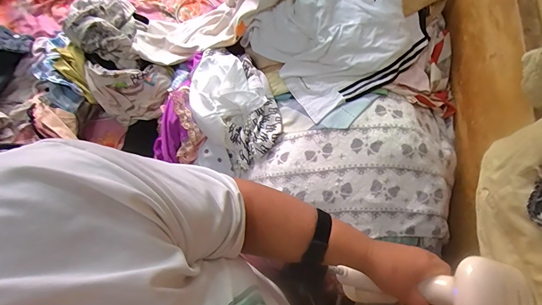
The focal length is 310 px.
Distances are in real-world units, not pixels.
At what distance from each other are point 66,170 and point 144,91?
2.526 ft

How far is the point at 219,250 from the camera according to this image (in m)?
0.343

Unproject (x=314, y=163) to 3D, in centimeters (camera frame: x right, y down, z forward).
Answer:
(10.5, 2.7, 72.2)

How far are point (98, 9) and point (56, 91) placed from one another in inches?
9.48

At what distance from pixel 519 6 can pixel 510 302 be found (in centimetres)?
58.9

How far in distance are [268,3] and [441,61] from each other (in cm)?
49.9

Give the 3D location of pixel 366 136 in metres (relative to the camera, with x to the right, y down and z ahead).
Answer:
(0.221, -0.036, 0.696)

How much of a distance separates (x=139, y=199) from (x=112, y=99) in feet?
2.569

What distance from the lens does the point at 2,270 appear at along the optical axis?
6.55 inches

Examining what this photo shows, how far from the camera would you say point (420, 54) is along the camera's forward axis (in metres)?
0.788

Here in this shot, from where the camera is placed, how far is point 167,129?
0.875 metres

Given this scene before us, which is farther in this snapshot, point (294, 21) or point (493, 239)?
point (294, 21)

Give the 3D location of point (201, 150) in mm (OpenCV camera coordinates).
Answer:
(-188, -5, 865)

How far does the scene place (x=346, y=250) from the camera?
39.8 centimetres

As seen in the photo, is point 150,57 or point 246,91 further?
point 150,57

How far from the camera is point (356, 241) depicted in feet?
1.318

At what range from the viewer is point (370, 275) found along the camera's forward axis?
39.9 centimetres

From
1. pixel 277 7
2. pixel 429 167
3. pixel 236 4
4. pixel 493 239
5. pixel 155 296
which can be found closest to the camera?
pixel 155 296

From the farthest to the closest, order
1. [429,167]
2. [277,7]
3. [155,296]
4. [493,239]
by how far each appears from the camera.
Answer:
[277,7] → [429,167] → [493,239] → [155,296]

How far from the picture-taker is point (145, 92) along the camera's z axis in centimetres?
93.0

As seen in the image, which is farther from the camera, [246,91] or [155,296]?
[246,91]

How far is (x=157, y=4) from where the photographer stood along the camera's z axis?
1054 mm

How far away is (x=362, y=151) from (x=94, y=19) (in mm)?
726
